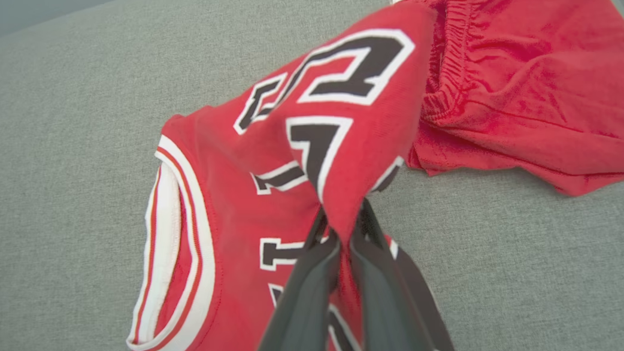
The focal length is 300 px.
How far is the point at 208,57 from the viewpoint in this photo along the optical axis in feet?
0.926

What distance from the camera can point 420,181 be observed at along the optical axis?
207 millimetres

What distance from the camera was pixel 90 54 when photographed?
32.1cm

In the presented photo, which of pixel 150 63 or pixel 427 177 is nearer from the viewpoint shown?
pixel 427 177

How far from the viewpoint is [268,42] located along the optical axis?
0.905 feet

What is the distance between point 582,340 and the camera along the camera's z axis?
6.28 inches

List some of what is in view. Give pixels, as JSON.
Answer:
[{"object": "gathered band", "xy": [526, 79]}]

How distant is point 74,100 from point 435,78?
1.080ft

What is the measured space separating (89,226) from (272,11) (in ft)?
0.822

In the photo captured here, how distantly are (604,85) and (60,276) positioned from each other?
40.9 centimetres

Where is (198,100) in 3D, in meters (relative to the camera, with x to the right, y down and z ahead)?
(-0.098, -0.065, 0.265)

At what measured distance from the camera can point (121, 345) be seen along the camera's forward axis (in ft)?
0.702

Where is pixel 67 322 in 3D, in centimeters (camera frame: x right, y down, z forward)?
(-18.4, 11.1, 22.6)

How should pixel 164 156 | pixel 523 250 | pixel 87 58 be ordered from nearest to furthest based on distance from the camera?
1. pixel 523 250
2. pixel 164 156
3. pixel 87 58

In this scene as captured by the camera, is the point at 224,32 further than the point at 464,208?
Yes

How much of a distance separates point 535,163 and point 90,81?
0.391 metres

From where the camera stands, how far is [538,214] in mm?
186

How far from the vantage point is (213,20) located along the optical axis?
11.97 inches
